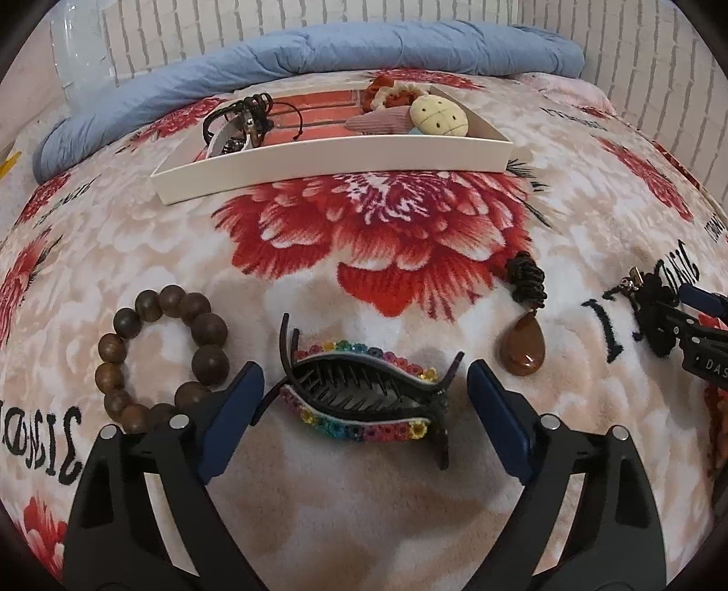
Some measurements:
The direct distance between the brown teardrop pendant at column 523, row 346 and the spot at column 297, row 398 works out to 0.106 metres.
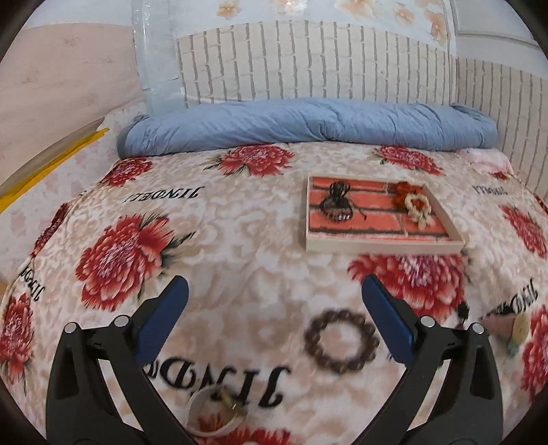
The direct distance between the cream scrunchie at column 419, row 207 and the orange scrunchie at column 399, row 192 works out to 0.062 metres.
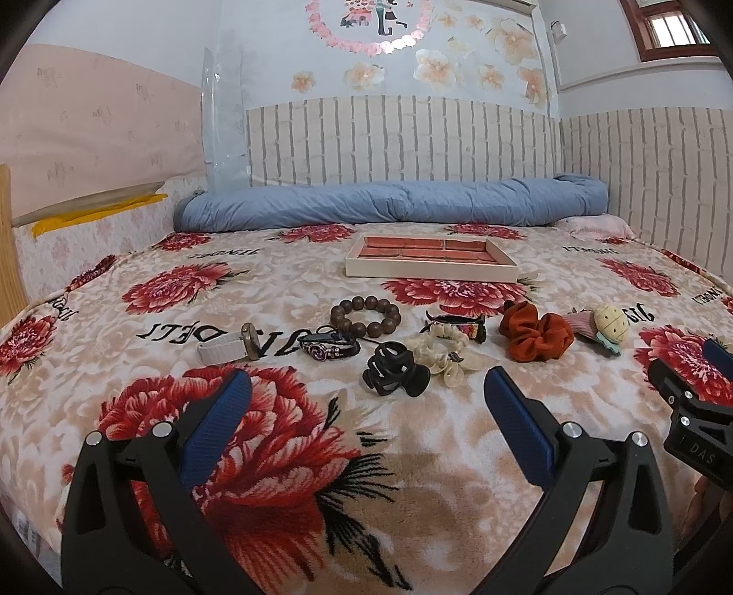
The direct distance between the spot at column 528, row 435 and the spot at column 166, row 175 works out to 1.382 metres.
